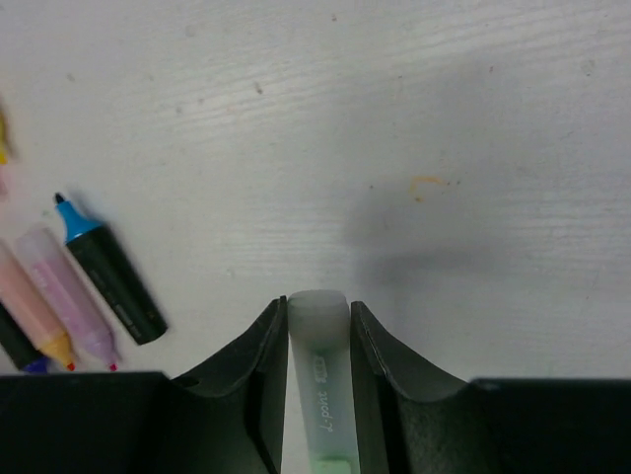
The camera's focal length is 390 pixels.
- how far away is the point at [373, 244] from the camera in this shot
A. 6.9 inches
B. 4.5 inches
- A. 6.9 inches
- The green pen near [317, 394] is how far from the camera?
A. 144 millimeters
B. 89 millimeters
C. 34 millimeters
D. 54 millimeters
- A. 144 millimeters
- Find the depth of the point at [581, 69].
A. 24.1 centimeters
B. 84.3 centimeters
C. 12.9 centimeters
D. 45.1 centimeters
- C. 12.9 centimeters
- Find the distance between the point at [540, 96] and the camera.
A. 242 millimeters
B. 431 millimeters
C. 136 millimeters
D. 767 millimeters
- C. 136 millimeters
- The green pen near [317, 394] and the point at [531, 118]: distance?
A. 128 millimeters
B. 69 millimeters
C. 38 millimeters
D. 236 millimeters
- A. 128 millimeters
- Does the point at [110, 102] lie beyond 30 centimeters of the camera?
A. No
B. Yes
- A. No
